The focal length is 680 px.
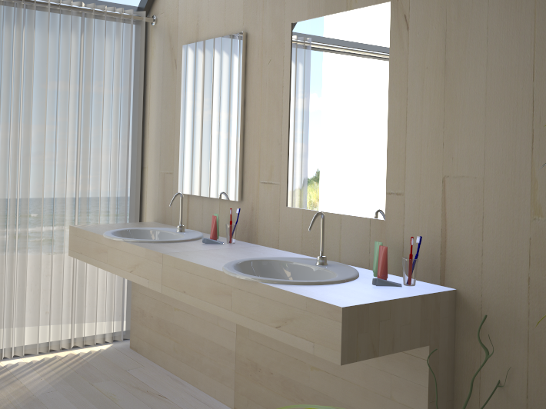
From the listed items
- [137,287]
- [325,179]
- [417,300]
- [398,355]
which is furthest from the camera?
[137,287]

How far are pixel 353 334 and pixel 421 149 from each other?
0.77m

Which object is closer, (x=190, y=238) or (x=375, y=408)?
(x=375, y=408)

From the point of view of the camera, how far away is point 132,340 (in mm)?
4303

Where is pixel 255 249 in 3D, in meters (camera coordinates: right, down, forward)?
(-0.08, 0.21, 3.25)

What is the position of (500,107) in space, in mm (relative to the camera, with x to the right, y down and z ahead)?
(756, -322, 2216)

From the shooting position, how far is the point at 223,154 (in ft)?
11.9

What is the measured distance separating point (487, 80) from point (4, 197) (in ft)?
9.17

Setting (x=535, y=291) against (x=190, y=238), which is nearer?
(x=535, y=291)

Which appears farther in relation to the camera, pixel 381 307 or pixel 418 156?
pixel 418 156

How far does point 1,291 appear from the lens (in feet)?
12.9

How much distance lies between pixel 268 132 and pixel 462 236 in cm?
125

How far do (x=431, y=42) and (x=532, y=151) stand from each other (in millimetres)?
590

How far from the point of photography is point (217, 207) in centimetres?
372

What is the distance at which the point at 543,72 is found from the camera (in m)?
2.08

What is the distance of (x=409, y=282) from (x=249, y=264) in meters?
0.72

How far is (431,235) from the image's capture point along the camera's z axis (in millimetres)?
2482

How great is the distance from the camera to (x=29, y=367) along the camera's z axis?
13.0ft

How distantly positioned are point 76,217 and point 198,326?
111cm

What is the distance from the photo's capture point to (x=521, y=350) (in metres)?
2.19

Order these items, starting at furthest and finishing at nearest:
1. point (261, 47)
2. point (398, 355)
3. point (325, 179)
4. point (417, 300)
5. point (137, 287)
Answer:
point (137, 287) → point (261, 47) → point (325, 179) → point (398, 355) → point (417, 300)

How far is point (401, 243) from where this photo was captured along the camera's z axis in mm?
2606

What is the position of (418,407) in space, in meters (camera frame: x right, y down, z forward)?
(0.50, 0.69, 2.38)
